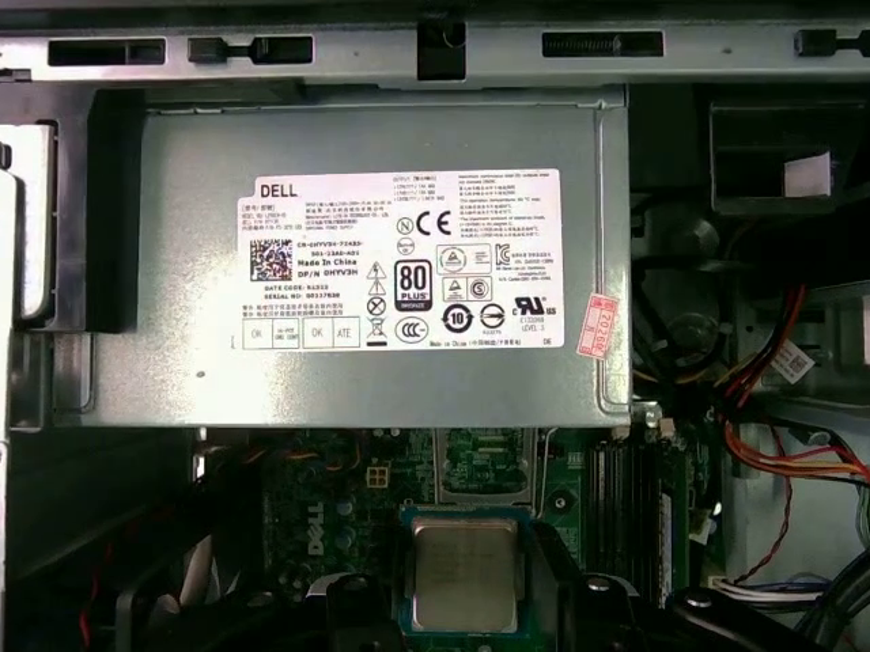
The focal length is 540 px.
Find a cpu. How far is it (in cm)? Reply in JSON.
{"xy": [465, 572], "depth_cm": 15.1}
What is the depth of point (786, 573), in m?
0.267
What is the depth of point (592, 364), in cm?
12.7
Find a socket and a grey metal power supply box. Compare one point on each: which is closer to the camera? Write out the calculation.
Socket: at (483, 463), depth ≈ 26.8 cm
Grey metal power supply box: at (369, 260), depth ≈ 12.8 cm
Compare the depths: 12.8 < 26.8
Answer: grey metal power supply box
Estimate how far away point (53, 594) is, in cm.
12.9
